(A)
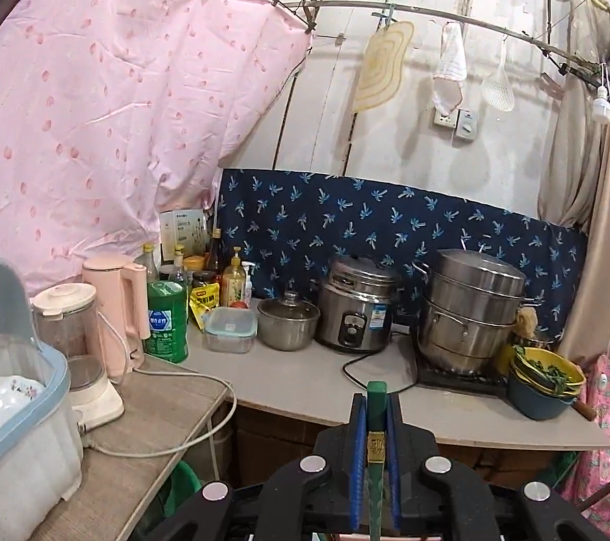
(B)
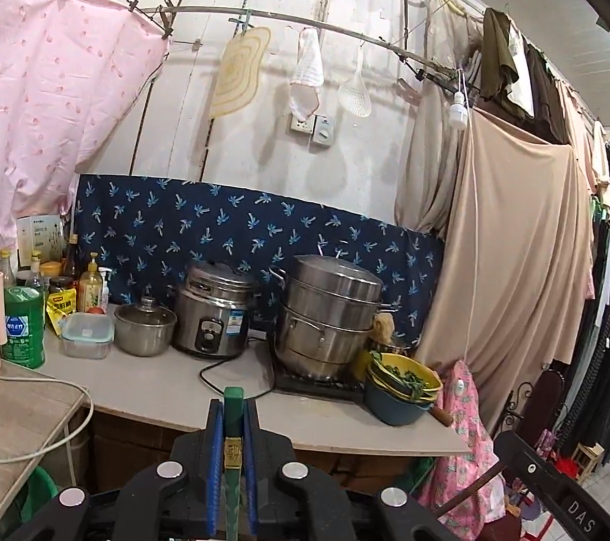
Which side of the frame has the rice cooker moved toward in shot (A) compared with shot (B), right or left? Right
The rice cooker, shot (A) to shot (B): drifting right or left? Left
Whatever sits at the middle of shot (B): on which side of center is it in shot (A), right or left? Right
